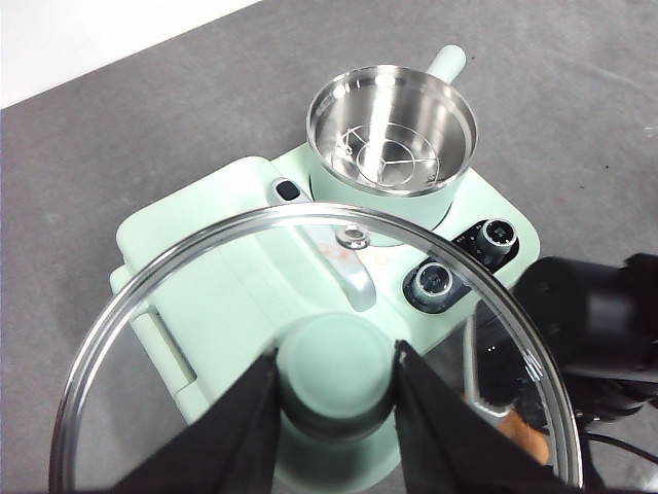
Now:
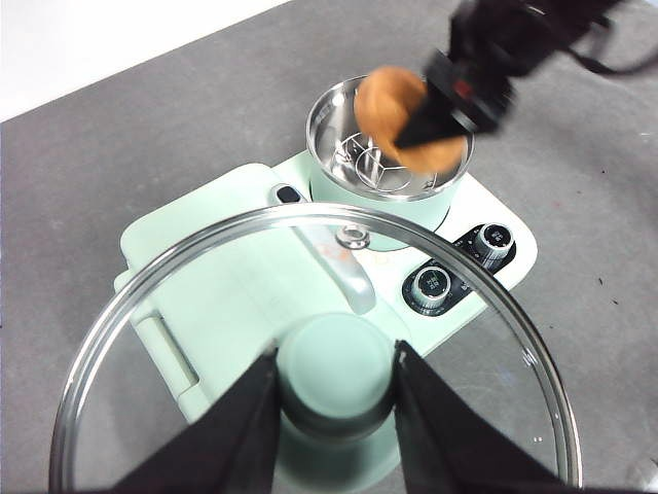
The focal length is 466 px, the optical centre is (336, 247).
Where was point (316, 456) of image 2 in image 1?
moved
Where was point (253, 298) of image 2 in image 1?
[252, 295]
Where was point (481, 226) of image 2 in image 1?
[484, 222]
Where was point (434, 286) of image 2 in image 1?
[436, 283]
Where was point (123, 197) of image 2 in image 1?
[120, 189]
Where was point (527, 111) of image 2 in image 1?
[531, 104]
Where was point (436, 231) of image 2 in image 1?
[437, 227]
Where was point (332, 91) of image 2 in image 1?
[333, 82]
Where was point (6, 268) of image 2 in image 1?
[1, 261]
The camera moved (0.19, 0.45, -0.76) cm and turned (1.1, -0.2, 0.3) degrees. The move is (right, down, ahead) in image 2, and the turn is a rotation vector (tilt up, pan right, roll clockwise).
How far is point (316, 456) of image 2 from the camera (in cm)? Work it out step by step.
Match in image 1: it moved, so can't triangulate
Depth ≈ 11.8 cm
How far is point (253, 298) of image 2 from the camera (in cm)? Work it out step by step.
Match in image 1: (252, 295)
Lens distortion: small
With the camera's turn undone = (252, 295) rotated by (-1.1, 0.2, -0.3) degrees = (254, 304)
Disparity in y = 304 - 298 = 6 px, too small to triangulate
Depth ≈ 40.5 cm
